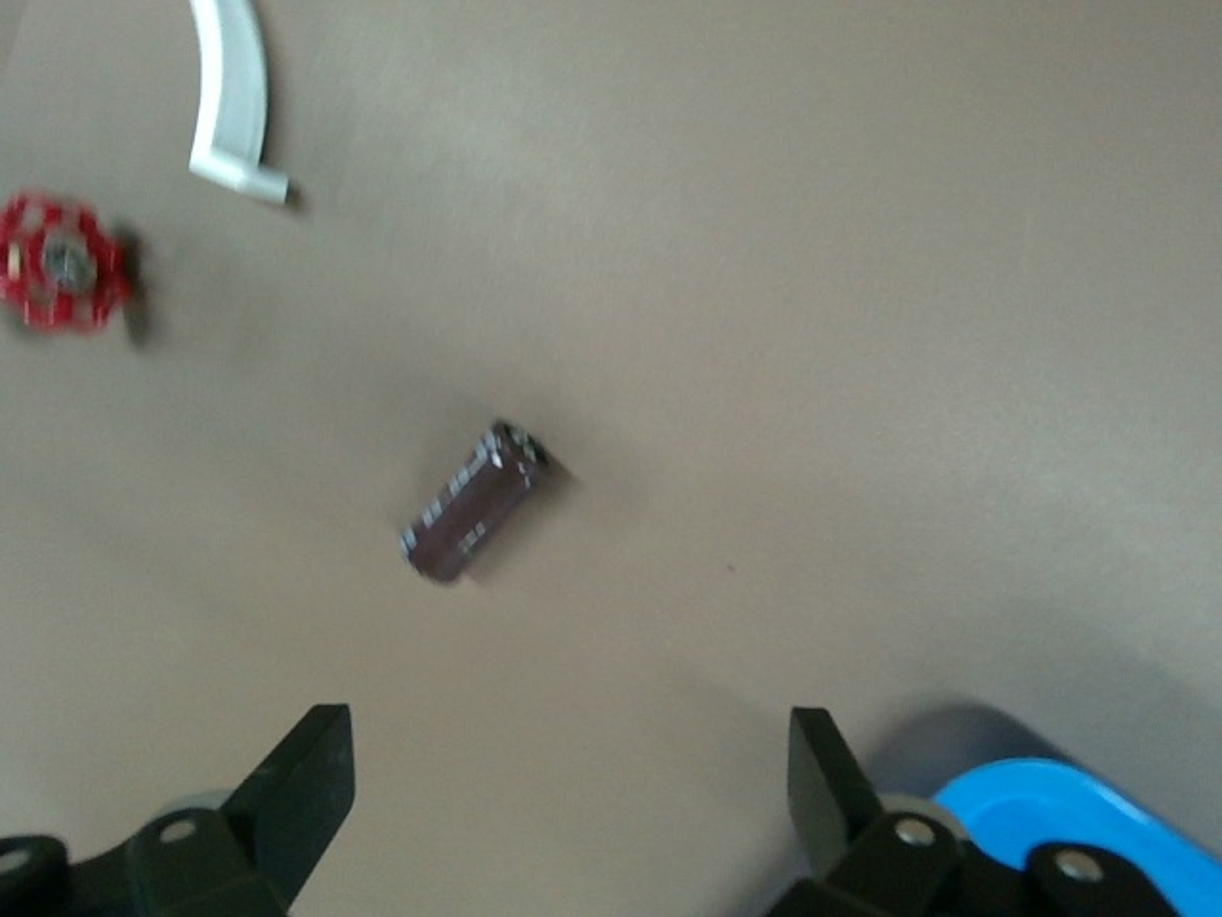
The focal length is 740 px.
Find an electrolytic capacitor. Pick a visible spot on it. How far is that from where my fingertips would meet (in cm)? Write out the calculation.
Where the fingertips would meet: pixel (570, 746), depth: about 16.4 cm
Electrolytic capacitor: pixel (474, 501), depth: about 26.8 cm
Ahead = object depth - fingertip depth = 26.8 - 16.4 = 10.4 cm
Right of the fingertips: about -4.1 cm
Down from the fingertips: about -5.0 cm
Straight-line distance = sqrt(ahead^2 + right^2 + down^2) = sqrt(10.4^2 + (-4.1)^2 + (-5.0)^2) = 12.2 cm
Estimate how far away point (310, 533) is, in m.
0.313
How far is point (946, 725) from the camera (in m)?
0.284
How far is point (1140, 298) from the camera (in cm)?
25.2
